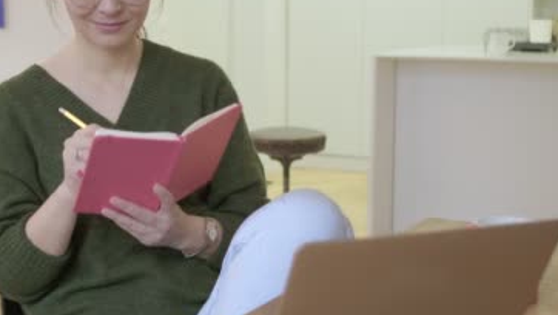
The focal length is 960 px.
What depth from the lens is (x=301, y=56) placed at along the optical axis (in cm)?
610

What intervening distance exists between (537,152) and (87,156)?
2.69 meters

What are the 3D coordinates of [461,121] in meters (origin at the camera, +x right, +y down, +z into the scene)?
(0.70, -0.14, 3.71)

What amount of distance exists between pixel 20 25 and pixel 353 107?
2271 mm

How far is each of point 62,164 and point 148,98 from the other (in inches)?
7.3

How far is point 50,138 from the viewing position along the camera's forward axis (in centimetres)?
144

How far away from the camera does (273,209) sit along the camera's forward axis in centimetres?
118

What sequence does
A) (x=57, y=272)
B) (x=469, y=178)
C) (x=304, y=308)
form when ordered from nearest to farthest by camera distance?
(x=304, y=308) < (x=57, y=272) < (x=469, y=178)

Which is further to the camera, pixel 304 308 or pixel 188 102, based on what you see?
pixel 188 102

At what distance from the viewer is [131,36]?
151cm

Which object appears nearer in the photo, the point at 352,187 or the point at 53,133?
the point at 53,133

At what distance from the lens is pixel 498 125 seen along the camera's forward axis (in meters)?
3.65

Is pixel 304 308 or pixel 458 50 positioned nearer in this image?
pixel 304 308

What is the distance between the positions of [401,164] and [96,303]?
101 inches

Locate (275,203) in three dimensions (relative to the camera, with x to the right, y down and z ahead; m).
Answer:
(0.00, 0.06, 1.19)

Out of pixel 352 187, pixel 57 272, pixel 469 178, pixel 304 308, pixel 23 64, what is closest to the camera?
pixel 304 308

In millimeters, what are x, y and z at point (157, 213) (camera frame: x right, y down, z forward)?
(-167, 78, 1315)

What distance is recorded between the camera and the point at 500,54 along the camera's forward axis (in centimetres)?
368

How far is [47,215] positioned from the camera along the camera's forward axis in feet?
4.29

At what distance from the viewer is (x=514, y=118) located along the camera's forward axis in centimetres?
363

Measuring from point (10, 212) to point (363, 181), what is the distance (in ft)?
14.4

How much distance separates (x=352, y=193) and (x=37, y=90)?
3.91 m

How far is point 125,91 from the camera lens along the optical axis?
153cm
